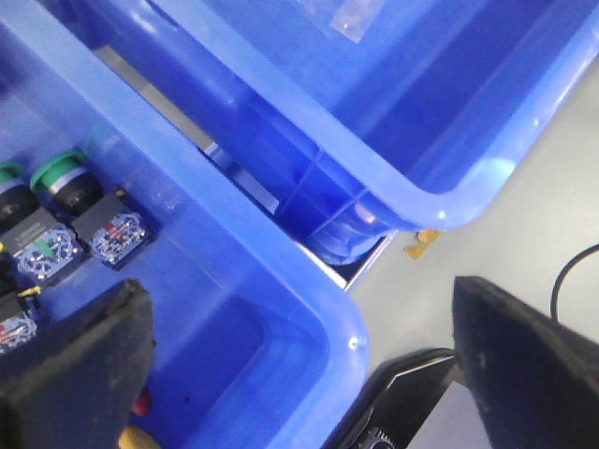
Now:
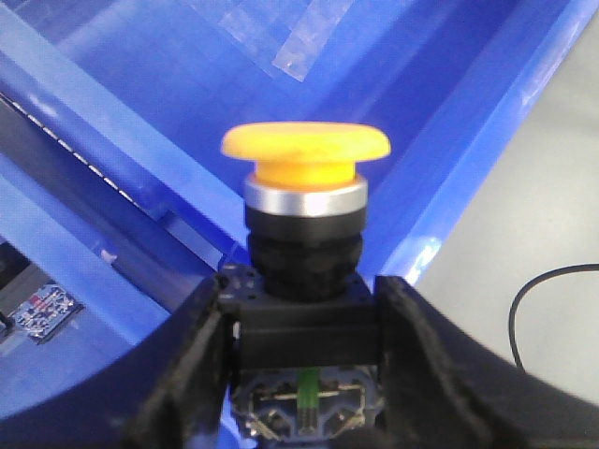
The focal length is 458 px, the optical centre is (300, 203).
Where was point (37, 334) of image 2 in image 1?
[112, 259]
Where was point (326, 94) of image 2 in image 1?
[381, 57]
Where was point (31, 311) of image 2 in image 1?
[107, 237]
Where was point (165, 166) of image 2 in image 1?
[257, 77]
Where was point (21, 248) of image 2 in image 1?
[132, 139]
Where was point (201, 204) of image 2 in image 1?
[290, 113]
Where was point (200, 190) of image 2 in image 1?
[289, 100]
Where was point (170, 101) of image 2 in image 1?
hidden
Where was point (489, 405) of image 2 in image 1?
on the gripper
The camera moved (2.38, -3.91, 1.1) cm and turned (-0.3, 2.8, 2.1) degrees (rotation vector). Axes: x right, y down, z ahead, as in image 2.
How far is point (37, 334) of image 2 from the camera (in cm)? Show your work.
Match in image 1: (112, 259)
Lens distortion: small
Without the rotation = (112, 259) rotated by (0.3, -2.8, -2.1) degrees = (88, 265)
Shift in y = 265 - 334 = -69 px
Pixels from centre = 265 - 203 = 62 px
Depth = (focal length × move down - pixels from centre × move ahead) / shift = (458 × (-3.91) - 62 × 1.1) / (-69) = (-1790.78 - 68.2) / (-69) = -1858.98 / (-69) = 26.9 cm
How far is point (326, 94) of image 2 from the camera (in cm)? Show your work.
Match in image 1: (381, 57)
Lens distortion: small
Without the rotation = (381, 57) rotated by (0.3, -2.8, -2.1) degrees = (353, 53)
Shift in y = 53 - 94 = -41 px
Pixels from centre = 53 - 203 = -150 px
Depth = (focal length × move down - pixels from centre × move ahead) / shift = (458 × (-3.91) - (-150) × 1.1) / (-41) = (-1790.78 - (-165)) / (-41) = -1625.78 / (-41) = 39.7 cm
